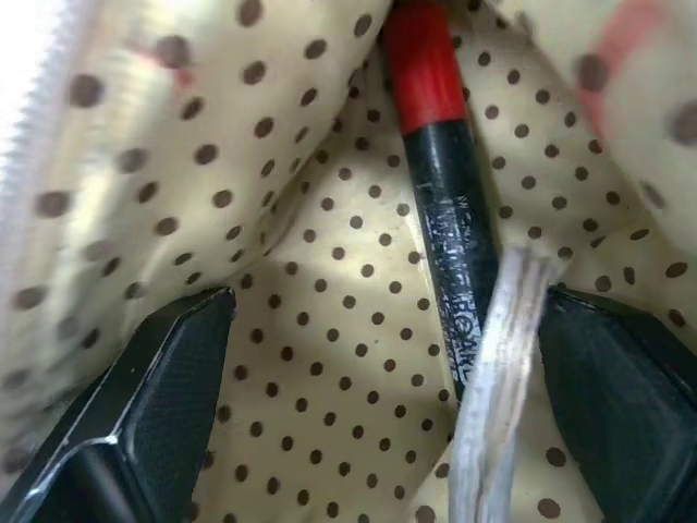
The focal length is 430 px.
> How far away does the black marker at pixel <449, 229> sit from the point where this was shot? Answer in centimeters. Format: JSON
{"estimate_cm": 10.1}
> Next, the distance between point <333, 379> and the black marker at pixel <449, 229>. Answer in centimeters. Format: JSON
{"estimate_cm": 4.8}
> How far off is point <401, 226> from whoever took this picture? Answer in centimeters. Format: JSON
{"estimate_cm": 11.7}
> Distance, point <19, 339> to point <302, 208>? Answer in centimeters. Format: JSON
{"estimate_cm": 6.8}
